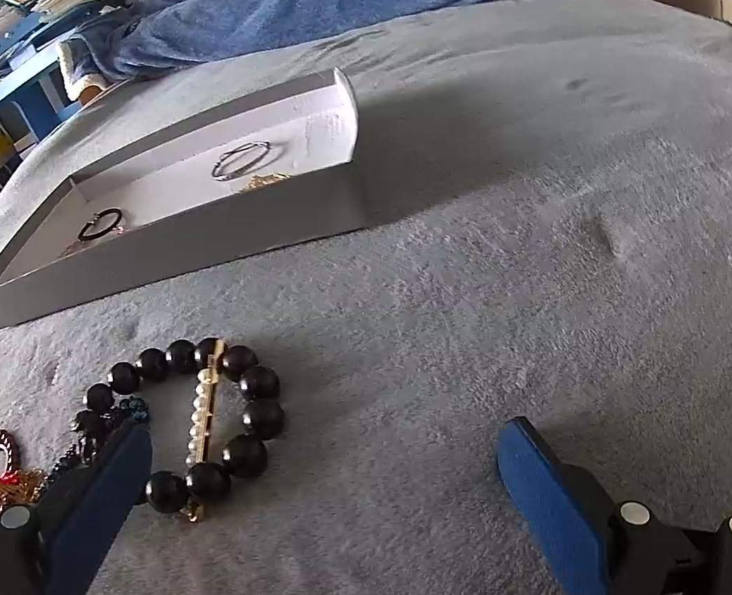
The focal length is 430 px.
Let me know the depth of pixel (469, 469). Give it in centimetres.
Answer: Relative to the camera, pixel (469, 469) sits at a depth of 11.5 cm.
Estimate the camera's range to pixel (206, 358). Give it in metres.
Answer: Pixel (206, 358) appears at a camera distance of 0.160 m.
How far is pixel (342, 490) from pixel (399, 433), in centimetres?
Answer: In the real scene, pixel (342, 490) and pixel (399, 433) are separated by 2.5 cm, point to point.
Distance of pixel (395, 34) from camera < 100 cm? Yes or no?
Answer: yes
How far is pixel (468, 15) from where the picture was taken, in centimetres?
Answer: Pixel (468, 15) sits 60.5 cm from the camera.
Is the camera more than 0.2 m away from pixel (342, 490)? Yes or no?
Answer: no
